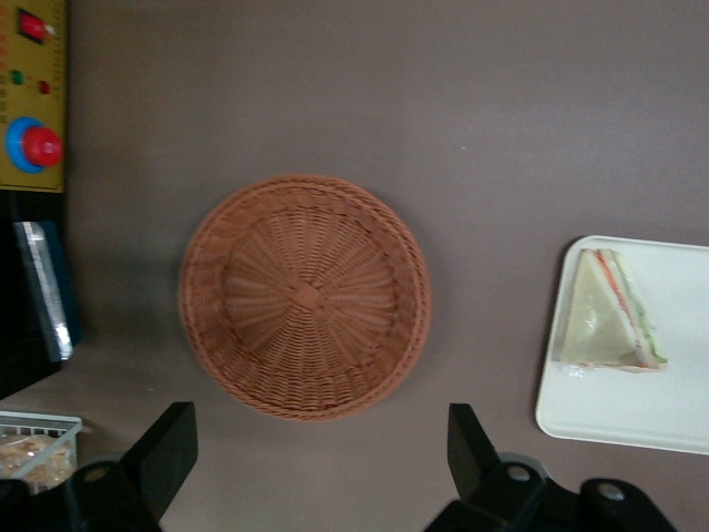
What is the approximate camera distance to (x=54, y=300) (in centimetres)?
46.3

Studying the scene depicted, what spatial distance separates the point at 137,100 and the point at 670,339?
0.720 metres

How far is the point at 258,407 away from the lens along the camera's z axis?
522 mm

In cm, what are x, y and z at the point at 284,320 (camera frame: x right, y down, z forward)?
(-9.3, 6.2, 54.6)

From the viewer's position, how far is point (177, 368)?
57.7cm

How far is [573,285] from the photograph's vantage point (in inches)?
20.73

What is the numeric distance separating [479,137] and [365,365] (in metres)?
0.307

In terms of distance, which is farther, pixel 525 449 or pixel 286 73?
pixel 525 449

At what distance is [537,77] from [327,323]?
0.382 meters

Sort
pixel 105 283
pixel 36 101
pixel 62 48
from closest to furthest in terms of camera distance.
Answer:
1. pixel 36 101
2. pixel 62 48
3. pixel 105 283

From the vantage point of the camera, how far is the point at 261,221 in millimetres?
524

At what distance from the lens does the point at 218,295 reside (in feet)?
1.777

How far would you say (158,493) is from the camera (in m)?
0.120

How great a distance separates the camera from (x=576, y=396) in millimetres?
552

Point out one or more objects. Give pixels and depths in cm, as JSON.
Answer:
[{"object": "sandwich", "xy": [609, 325], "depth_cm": 53.2}, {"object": "tray", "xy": [653, 405], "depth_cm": 54.9}, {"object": "basket", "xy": [306, 296], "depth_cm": 54.0}]

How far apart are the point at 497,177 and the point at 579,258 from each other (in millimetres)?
141

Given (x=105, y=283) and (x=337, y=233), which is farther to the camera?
(x=105, y=283)

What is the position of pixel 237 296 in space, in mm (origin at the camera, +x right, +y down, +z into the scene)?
(-152, 31, 545)
